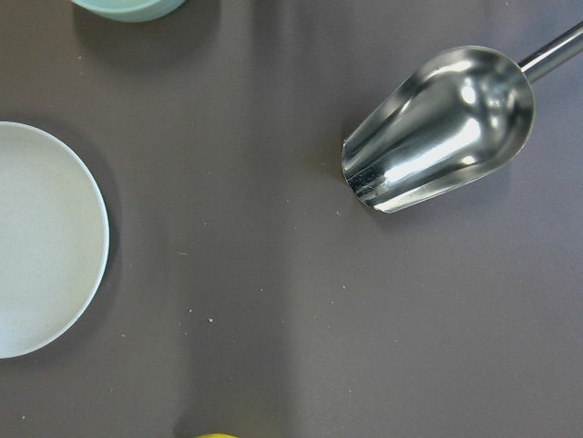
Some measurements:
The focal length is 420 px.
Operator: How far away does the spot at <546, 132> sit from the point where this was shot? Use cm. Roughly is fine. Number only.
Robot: 35
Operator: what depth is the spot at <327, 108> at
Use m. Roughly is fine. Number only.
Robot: 0.36
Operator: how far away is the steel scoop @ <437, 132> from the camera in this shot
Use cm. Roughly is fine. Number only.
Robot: 33
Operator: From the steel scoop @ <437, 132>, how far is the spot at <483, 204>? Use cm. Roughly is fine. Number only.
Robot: 7
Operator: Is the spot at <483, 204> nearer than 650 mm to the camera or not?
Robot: yep
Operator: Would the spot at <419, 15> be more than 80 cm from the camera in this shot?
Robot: nope
